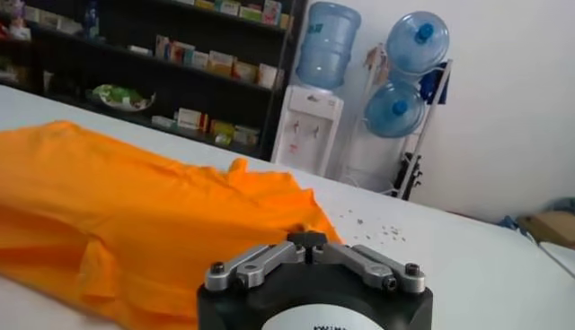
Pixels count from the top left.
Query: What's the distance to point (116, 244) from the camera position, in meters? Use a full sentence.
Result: Looking through the camera, point (116, 244) is about 0.29 m away.
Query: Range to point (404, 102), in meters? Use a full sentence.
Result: The estimated depth of point (404, 102) from the camera is 1.31 m.
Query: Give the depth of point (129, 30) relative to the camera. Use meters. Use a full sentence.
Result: Seen from the camera, point (129, 30) lies at a depth of 1.87 m.
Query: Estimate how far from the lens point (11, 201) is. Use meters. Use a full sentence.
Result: In camera coordinates, point (11, 201) has a depth of 0.30 m.
